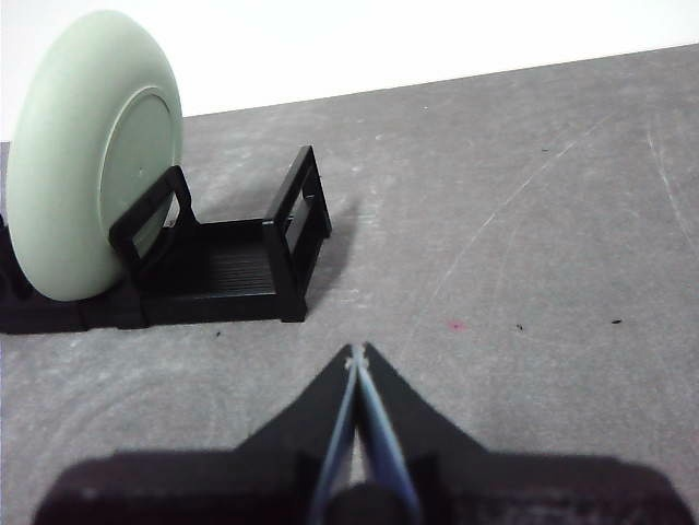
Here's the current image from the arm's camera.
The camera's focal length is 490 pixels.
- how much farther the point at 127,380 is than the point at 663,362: 5.8 cm
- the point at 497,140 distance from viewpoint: 51.9 cm
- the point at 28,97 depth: 25.1 cm
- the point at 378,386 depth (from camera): 10.3 cm
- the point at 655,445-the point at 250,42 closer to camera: the point at 655,445
